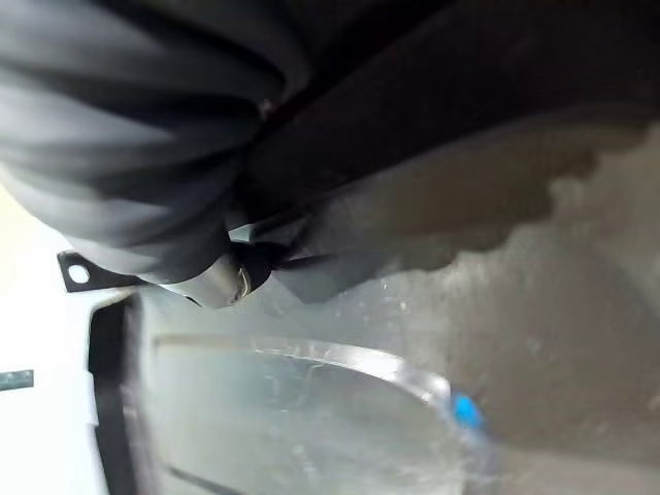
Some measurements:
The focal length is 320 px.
Query: Tell me if the surface at (542,194) is nearer to the camera than 6in.
[A] No [B] Yes
Result: B
Query: Is the surface at (527,229) farther from the camera than the surface at (653,165), or is it the other way around?
[A] the surface at (653,165) [B] the surface at (527,229)
Result: B
Query: What distance is the surface at (514,166) from the camera at?
[A] 10.2in [B] 3.2in [C] 18.3in [D] 5.7in
Result: B
Query: What is the distance between the camera and the surface at (375,261)?
[A] 4.6in [B] 2.8in
Result: A
Query: How far does the surface at (580,241) lie from the point of view of this shot?
[A] 5.4in [B] 3.5in
Result: B
